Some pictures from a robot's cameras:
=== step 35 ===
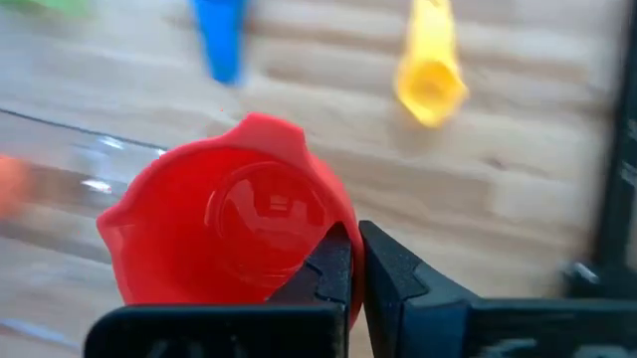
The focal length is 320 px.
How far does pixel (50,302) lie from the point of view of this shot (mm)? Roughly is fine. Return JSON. {"value_mm": 349}
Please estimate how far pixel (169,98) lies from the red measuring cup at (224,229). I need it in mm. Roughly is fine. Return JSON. {"value_mm": 268}
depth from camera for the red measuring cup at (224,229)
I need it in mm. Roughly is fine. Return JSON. {"value_mm": 137}
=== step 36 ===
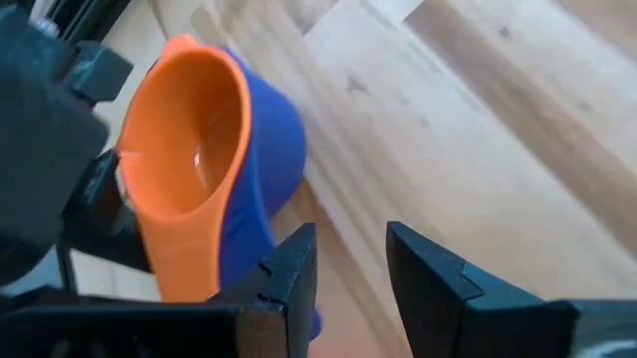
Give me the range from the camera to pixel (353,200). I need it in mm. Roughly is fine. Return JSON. {"value_mm": 160}
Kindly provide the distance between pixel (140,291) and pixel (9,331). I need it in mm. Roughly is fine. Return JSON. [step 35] {"value_mm": 392}
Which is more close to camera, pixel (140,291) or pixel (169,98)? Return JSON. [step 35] {"value": "pixel (140,291)"}
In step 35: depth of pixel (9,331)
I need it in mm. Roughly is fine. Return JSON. {"value_mm": 352}
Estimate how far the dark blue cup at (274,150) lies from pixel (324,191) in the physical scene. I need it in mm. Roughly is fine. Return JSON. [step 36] {"value_mm": 42}
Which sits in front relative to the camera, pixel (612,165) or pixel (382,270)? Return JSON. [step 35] {"value": "pixel (382,270)"}
